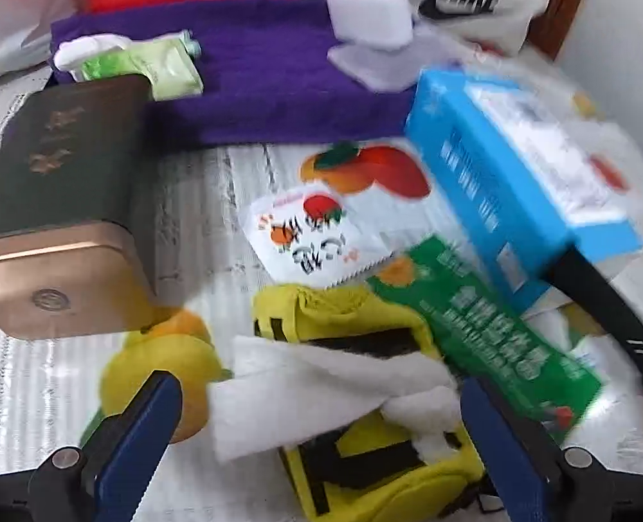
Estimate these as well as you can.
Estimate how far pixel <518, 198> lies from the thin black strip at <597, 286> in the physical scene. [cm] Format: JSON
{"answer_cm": 5.7}
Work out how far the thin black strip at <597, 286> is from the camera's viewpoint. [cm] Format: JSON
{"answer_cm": 14.5}
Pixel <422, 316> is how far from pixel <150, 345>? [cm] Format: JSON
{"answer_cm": 12.2}
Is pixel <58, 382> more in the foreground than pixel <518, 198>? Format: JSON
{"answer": true}
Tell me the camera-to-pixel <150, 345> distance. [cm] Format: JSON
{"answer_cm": 16.0}
